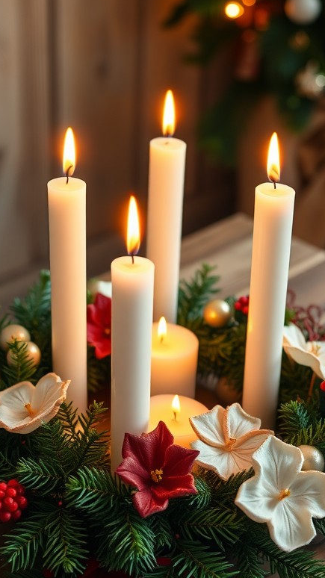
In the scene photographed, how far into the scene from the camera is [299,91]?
193 centimetres

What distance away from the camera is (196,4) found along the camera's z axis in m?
1.92

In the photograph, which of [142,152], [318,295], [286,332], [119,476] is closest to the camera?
[119,476]

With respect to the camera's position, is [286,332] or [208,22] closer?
[286,332]

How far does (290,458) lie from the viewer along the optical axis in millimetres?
732

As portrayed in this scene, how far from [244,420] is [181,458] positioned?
9cm

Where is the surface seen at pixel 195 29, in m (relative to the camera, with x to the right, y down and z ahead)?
(0.08, -0.63, 2.09)

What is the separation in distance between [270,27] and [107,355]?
3.84ft

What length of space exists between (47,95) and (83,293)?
133 centimetres

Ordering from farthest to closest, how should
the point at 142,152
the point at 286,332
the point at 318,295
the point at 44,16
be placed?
1. the point at 142,152
2. the point at 44,16
3. the point at 318,295
4. the point at 286,332

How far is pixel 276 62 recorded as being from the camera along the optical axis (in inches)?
72.4

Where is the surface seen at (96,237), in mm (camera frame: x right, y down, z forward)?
(-176, -137, 2303)

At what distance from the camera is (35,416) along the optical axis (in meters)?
0.78

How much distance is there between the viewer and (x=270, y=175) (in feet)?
2.61

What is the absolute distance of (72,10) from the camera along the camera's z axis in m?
2.00

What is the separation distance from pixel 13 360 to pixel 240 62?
4.52 feet

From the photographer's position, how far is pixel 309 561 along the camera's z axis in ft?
2.40

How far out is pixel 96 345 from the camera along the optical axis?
35.7 inches

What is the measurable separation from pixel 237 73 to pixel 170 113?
123 centimetres

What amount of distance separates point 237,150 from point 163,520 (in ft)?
5.18

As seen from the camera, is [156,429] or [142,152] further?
[142,152]

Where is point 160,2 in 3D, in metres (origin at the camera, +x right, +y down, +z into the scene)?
(-0.01, -0.71, 2.16)

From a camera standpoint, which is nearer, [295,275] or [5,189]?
[295,275]
